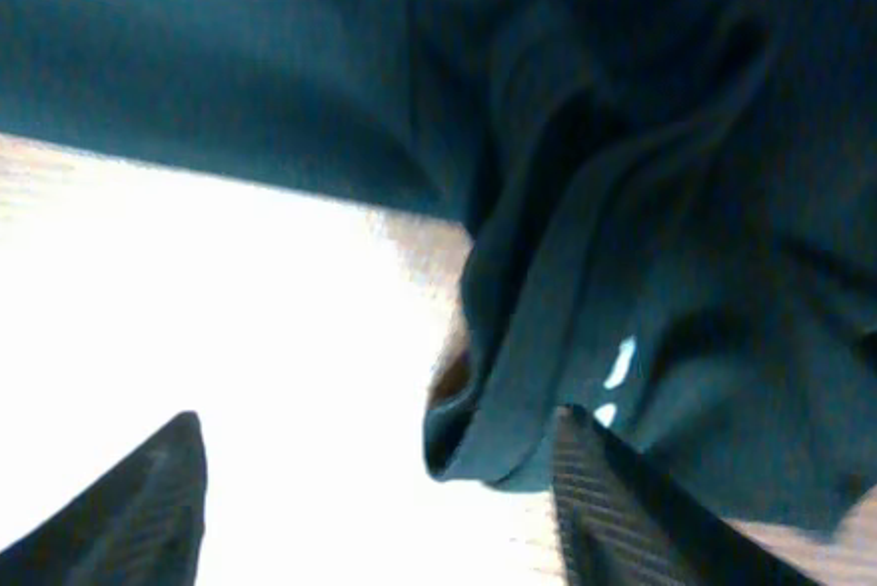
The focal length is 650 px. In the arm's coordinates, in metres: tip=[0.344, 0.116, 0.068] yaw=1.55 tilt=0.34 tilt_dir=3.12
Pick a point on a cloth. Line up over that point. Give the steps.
Cloth: pixel (650, 67)
Where the gripper would land: (376, 323)
Offset right in the image ≈ 0.070 m
Offset up in the image ≈ 0.068 m
Image right, in the arm's axes = (cos(yaw), sin(yaw)) = (cos(1.55), sin(1.55)) = (0.021, 1.000)
Image up, in the arm's axes = (-sin(yaw), cos(yaw)) = (-1.000, 0.021)
Move = offset right × image right + offset up × image up = 0.070 × (0.021, 1.000) + 0.068 × (-1.000, 0.021) = (-0.067, 0.071) m
Goal = tip + move = (0.344, 0.116) + (-0.067, 0.071) = (0.277, 0.187) m
Length of the move = √((-0.067)² + 0.071²) = 0.098 m
Lined up before the move (within 0.02 m)? 0.098 ≥ 0.02, so no
